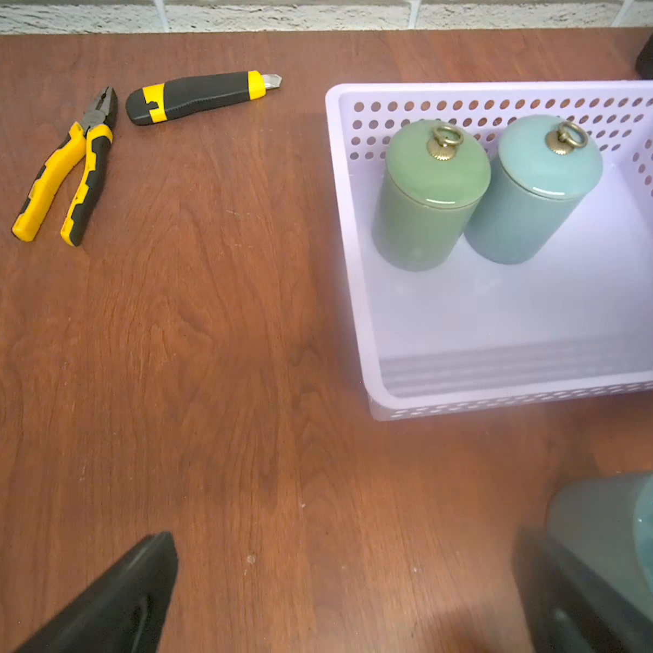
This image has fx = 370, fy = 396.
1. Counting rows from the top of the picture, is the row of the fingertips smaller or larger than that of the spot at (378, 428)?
Larger
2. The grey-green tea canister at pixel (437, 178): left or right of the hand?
Right
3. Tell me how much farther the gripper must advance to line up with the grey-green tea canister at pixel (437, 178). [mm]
Around 217 millimetres
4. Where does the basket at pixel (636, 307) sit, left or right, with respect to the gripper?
Right
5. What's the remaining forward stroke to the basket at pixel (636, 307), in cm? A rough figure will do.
Around 25 centimetres
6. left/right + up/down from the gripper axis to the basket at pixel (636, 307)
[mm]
265 millimetres to the right; 42 millimetres down
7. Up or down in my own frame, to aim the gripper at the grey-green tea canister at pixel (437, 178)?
Up
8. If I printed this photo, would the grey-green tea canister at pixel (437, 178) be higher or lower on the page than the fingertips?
Higher
